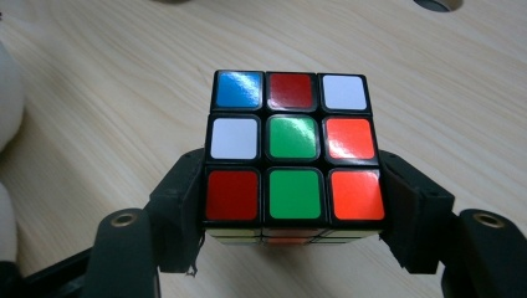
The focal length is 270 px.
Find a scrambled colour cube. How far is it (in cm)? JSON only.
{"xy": [292, 145], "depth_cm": 7.7}
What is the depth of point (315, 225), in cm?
6.8
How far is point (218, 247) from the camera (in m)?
0.15
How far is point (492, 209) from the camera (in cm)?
16.2
